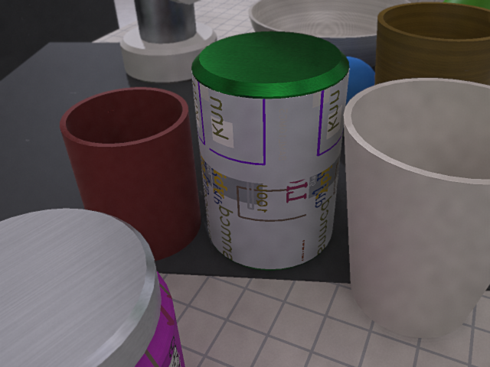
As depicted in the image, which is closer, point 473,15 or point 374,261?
point 374,261

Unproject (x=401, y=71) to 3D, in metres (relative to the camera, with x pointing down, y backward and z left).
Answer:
(-0.058, -0.238, -0.080)

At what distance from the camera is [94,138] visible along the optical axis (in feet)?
0.888

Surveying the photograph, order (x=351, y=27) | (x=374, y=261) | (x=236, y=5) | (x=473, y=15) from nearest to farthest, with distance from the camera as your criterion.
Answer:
(x=374, y=261) → (x=473, y=15) → (x=351, y=27) → (x=236, y=5)

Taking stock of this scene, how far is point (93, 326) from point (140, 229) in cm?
14.4

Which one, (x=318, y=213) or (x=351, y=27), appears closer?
(x=318, y=213)

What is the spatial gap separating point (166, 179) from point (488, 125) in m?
0.155

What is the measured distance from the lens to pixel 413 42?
0.225 m

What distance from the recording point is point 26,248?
12.8 centimetres

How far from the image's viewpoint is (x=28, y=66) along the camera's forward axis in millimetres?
511

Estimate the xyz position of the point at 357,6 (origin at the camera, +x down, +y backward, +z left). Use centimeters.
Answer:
(-19.9, -52.1, -12.6)

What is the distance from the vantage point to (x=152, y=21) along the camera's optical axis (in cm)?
44.2

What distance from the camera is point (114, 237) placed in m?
0.130

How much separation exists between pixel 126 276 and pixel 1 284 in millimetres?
32

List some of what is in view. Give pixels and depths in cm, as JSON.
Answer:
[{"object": "can", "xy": [270, 144], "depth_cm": 20.3}, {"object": "cup", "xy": [415, 210], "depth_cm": 16.6}]

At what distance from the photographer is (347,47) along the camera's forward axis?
400 mm

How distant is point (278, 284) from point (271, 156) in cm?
7.9

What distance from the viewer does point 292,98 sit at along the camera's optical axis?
0.191m
